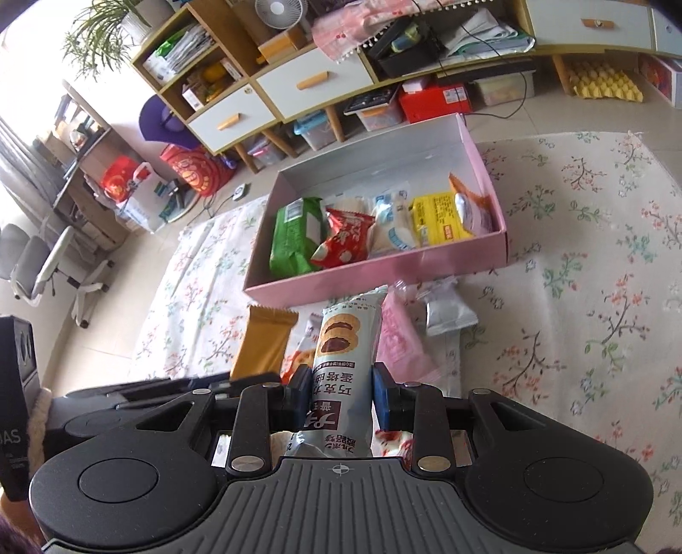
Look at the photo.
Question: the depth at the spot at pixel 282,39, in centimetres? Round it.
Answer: 74

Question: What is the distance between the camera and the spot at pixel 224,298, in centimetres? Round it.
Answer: 39

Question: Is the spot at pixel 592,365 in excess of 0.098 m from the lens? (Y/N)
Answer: Y.

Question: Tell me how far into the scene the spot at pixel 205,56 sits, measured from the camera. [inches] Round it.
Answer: 31

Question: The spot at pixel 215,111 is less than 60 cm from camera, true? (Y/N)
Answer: N.

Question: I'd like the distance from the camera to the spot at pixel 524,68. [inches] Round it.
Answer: 26

